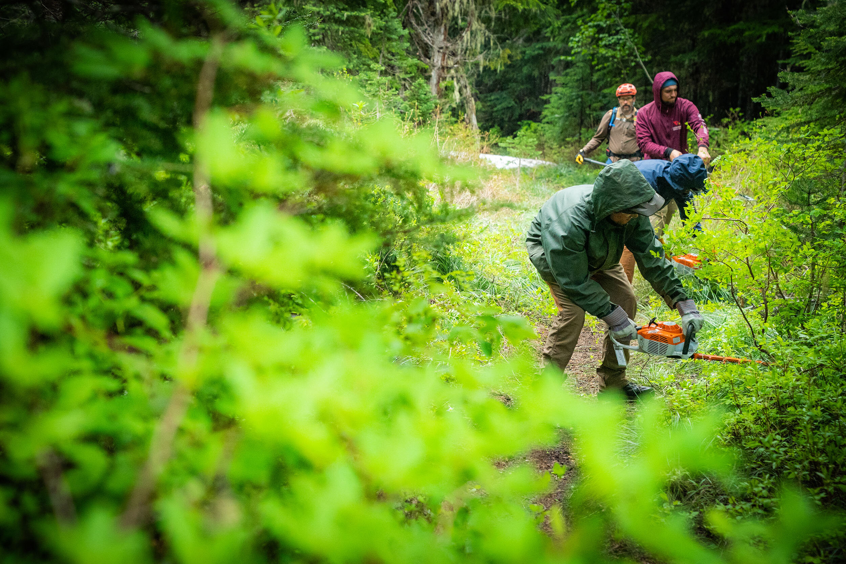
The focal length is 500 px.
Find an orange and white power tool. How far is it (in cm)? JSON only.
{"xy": [668, 344], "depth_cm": 249.4}
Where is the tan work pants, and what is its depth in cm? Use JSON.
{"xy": [575, 323], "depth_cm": 273.7}
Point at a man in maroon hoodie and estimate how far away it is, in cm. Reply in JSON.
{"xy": [668, 132], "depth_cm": 431.6}
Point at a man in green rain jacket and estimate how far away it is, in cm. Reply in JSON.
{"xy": [596, 266], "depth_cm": 275.6}
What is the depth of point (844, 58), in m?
3.257
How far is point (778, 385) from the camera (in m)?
2.211
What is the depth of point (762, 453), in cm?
210.1
